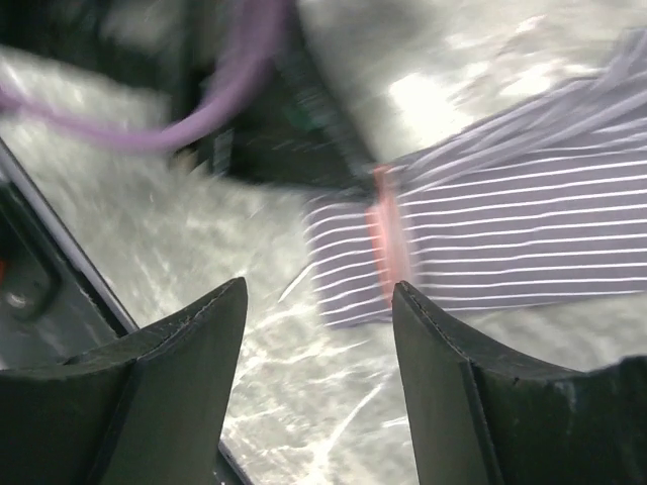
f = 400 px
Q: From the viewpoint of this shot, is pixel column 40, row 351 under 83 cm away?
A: yes
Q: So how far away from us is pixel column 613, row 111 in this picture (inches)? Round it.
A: 7 in
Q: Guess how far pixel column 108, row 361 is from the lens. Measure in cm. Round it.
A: 7 cm
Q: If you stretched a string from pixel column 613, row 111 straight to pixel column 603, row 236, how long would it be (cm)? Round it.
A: 6 cm
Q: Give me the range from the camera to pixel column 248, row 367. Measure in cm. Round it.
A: 26 cm
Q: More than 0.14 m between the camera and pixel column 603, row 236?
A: yes
